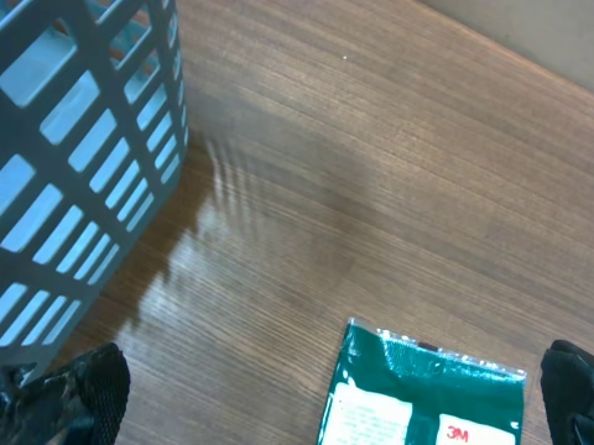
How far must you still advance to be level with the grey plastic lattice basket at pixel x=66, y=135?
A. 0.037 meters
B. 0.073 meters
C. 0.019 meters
B
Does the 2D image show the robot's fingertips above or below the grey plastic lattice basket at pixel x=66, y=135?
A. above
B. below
B
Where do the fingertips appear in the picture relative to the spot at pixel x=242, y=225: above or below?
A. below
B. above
A
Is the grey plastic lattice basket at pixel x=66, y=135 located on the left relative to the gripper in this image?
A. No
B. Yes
B
